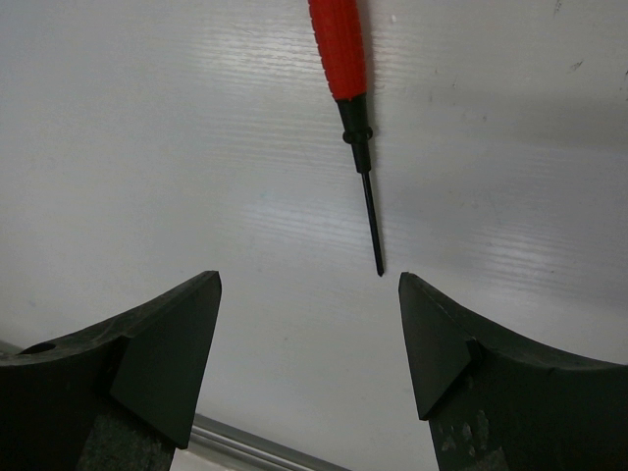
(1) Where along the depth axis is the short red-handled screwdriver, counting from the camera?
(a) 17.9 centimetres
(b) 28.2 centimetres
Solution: a
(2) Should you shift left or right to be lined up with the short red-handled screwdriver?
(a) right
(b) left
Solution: a
